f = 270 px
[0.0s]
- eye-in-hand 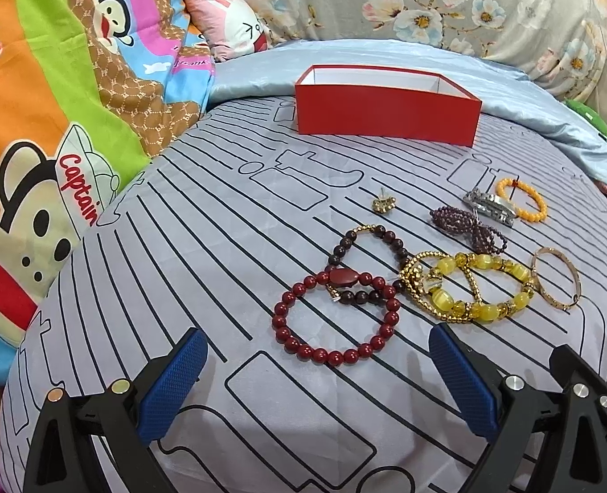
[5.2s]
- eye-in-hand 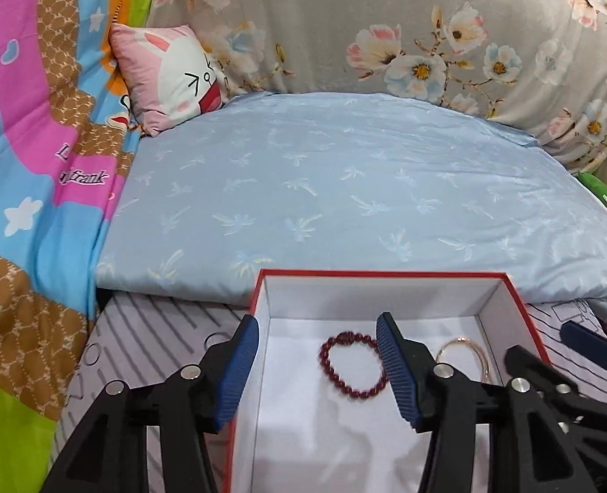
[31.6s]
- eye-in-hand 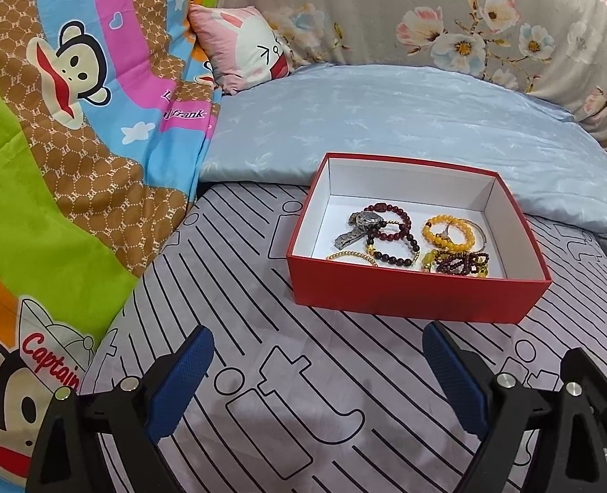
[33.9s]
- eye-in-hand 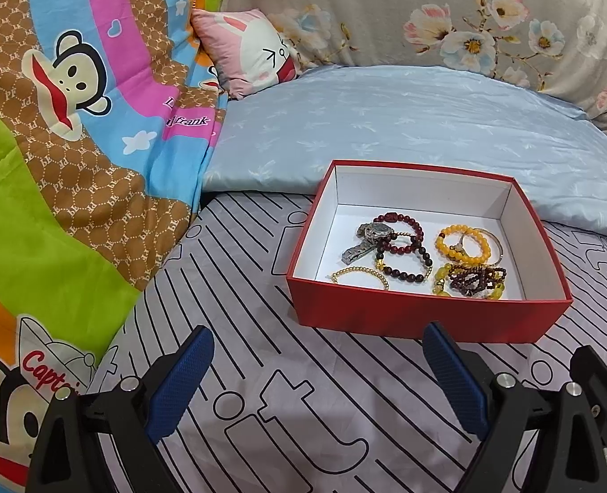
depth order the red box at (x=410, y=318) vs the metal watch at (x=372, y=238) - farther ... the metal watch
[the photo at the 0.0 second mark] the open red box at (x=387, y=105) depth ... 27.4 centimetres
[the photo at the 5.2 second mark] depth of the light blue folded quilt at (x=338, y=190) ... 36.7 centimetres
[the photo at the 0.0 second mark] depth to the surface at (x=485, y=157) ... 26.5 centimetres
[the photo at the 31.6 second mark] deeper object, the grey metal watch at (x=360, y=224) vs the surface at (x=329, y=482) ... the grey metal watch at (x=360, y=224)
